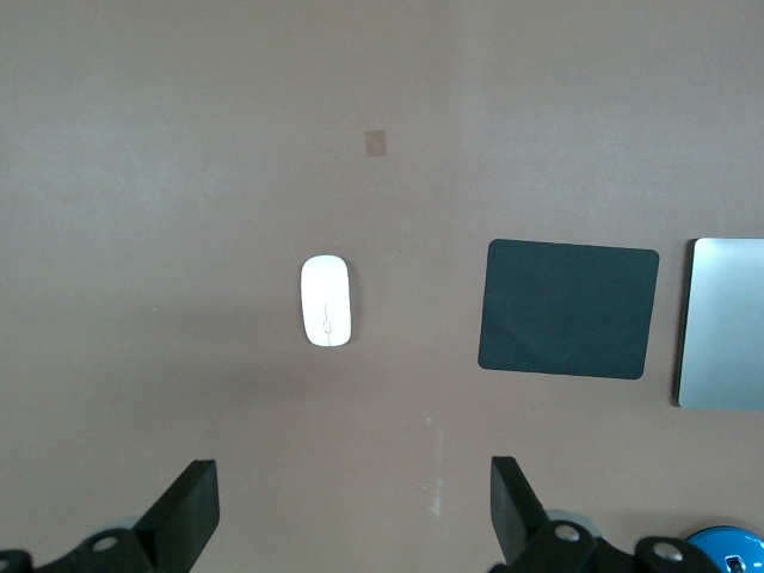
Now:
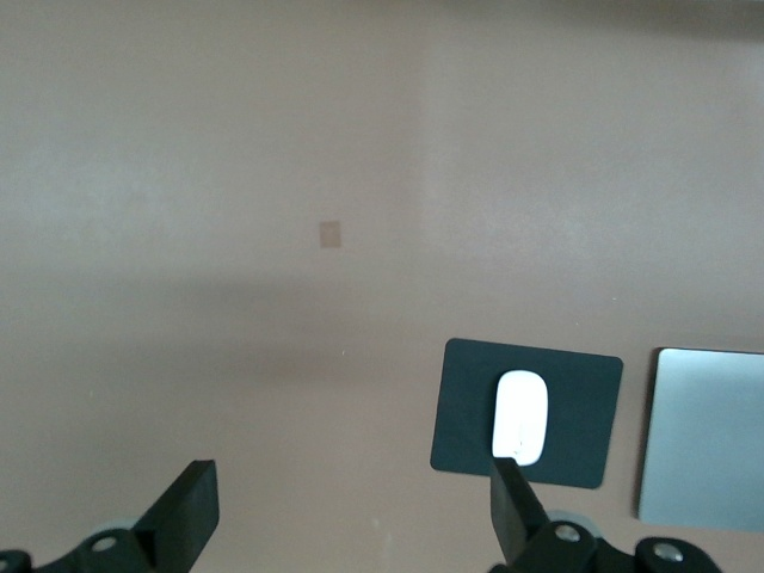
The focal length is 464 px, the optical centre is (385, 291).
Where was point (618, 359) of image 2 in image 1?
[655, 252]
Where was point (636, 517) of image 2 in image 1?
[676, 405]
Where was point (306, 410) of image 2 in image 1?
[358, 315]
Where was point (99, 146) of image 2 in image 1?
[151, 69]
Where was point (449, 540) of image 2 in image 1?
[498, 434]
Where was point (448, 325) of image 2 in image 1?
[490, 226]
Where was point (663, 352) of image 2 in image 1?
[698, 242]
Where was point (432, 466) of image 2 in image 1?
[480, 365]
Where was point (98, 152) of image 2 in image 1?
[150, 75]
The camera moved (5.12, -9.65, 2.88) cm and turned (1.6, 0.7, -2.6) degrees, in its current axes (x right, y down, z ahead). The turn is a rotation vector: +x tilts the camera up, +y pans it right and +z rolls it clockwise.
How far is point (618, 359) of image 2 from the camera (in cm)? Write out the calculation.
In image 1: (655, 252)
Lens distortion: small
With the camera's turn undone = (655, 252) rotated by (-1.6, -0.7, 2.6) degrees = (648, 277)
Parallax in y = 277 − 359 = -82 px
Pixels from centre = 277 − 291 = -14 px
Depth = (focal length × move down − pixels from centre × move ahead) ÷ parallax = (464 × (-9.65) − (-14) × 2.88) ÷ (-82) = (-4477.6 − (-40.32)) ÷ (-82) = -4437.28 ÷ (-82) = 54.1 cm
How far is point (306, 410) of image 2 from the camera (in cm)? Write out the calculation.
In image 1: (358, 315)
Lens distortion: small
With the camera's turn undone = (358, 315) rotated by (-1.6, -0.7, 2.6) degrees = (351, 327)
Parallax in y = 327 − 410 = -83 px
Pixels from centre = 327 − 291 = 36 px
Depth = (focal length × move down − pixels from centre × move ahead) ÷ parallax = (464 × (-9.65) − 36 × 2.88) ÷ (-83) = (-4477.6 − 103.68) ÷ (-83) = -4581.28 ÷ (-83) = 55.2 cm
